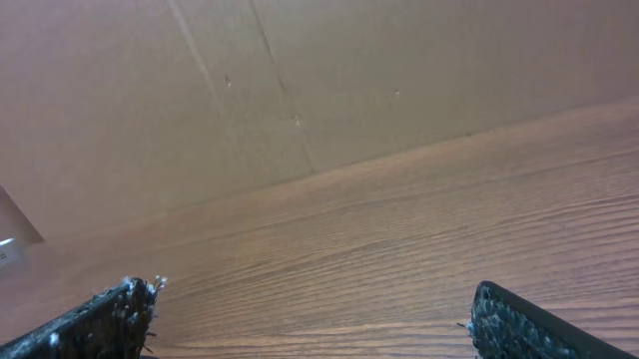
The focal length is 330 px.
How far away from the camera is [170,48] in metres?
0.601

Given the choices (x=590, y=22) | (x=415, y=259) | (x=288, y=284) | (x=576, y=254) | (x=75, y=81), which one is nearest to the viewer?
(x=576, y=254)

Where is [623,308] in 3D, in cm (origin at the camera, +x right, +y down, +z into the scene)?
(23.0, 9.8, 24.1)

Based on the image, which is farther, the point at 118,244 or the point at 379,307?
the point at 118,244

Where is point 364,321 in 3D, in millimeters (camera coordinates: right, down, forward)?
(46, 138, 310)

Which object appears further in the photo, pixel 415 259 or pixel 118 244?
pixel 118 244

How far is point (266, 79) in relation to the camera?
0.597 meters

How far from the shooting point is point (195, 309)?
0.412 metres

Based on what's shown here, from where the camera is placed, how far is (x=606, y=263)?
0.276 meters

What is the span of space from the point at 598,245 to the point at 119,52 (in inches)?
30.68

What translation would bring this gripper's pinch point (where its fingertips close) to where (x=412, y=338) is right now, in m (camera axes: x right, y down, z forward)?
(0.083, 0.104, 0.183)

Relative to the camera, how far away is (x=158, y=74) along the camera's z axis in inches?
24.71

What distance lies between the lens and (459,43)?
0.519 metres

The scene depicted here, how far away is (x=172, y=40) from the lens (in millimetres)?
593

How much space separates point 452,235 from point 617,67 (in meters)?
0.408

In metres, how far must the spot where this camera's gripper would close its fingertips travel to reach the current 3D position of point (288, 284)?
0.316

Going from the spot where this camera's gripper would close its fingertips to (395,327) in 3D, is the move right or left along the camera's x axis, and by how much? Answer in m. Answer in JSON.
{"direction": "right", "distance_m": 0.072}

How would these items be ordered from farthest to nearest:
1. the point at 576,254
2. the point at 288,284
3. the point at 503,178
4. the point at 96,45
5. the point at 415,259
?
the point at 96,45
the point at 503,178
the point at 288,284
the point at 415,259
the point at 576,254

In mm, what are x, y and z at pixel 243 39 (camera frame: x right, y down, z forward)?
(-130, -246, 572)

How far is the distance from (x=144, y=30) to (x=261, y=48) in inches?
8.84

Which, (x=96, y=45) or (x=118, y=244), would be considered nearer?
(x=96, y=45)

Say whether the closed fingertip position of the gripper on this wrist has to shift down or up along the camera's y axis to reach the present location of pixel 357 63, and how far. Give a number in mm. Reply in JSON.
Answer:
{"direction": "up", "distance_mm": 233}

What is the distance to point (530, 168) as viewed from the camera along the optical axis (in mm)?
430

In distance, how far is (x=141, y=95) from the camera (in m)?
0.653

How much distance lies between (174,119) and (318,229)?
40.2cm

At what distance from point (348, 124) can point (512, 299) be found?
21.55 inches

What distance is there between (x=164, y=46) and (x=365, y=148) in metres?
0.424
